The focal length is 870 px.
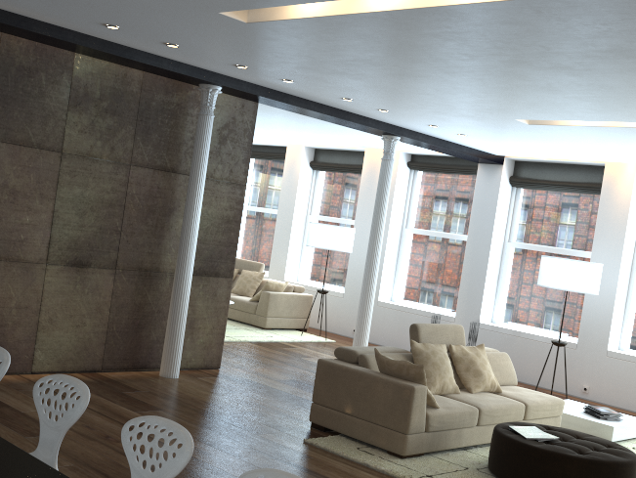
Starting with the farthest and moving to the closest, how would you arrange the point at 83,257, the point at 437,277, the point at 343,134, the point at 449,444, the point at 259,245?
the point at 259,245, the point at 437,277, the point at 343,134, the point at 83,257, the point at 449,444

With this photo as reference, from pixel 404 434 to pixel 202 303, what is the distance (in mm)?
3105

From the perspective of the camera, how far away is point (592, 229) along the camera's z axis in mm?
11737

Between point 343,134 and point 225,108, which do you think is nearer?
point 225,108

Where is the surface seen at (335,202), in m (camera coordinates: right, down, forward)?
(0.29, -0.61, 14.72)

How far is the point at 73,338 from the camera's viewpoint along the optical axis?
25.9 feet

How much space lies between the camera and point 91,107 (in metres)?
7.74

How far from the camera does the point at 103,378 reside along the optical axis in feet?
25.9

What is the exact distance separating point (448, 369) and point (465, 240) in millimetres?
5418

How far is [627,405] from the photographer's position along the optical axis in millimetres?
10861

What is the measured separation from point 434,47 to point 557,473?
121 inches

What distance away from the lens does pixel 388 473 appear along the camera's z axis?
6.24m

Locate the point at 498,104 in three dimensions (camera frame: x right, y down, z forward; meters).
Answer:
(1.61, -1.20, 7.87)

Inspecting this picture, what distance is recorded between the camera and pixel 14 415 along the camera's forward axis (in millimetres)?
6177

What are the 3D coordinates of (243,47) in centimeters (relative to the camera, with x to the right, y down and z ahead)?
(-59, -151, 681)

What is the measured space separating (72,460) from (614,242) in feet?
26.0

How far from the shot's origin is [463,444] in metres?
7.27

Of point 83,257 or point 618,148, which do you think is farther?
point 618,148

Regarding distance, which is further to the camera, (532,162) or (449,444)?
(532,162)

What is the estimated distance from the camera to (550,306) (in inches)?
472

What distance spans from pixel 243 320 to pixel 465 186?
3910 mm

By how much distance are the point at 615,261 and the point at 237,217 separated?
496cm

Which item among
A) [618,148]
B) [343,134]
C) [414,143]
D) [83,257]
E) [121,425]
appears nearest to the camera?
[121,425]
